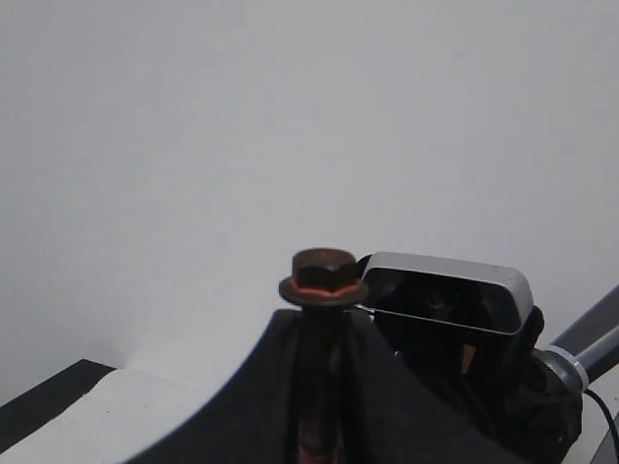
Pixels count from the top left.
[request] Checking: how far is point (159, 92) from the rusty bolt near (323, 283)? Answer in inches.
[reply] My estimate is 25.0 inches.
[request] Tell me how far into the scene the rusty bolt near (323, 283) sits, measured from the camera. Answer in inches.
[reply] I'd estimate 4.3 inches.
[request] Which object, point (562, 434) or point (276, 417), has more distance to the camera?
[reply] Point (562, 434) is further.
